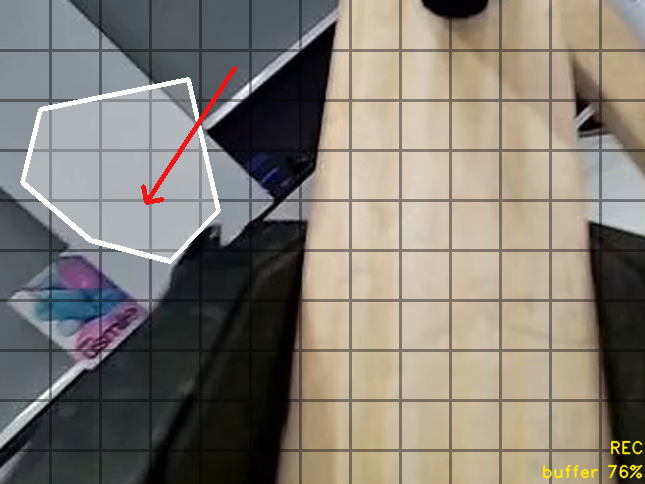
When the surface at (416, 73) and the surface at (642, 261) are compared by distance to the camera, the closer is the surface at (642, 261).
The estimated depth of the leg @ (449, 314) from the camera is 7.4 centimeters.
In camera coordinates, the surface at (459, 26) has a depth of 8.8 centimeters.
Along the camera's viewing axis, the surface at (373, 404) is 7.3 centimeters out.
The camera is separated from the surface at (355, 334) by 7.6 centimeters.
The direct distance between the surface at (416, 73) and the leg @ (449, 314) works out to 3.6 centimeters.
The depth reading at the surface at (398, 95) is 8.6 centimeters.
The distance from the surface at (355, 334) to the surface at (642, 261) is 3.6 centimeters.
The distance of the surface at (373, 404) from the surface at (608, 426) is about 2.9 centimeters.
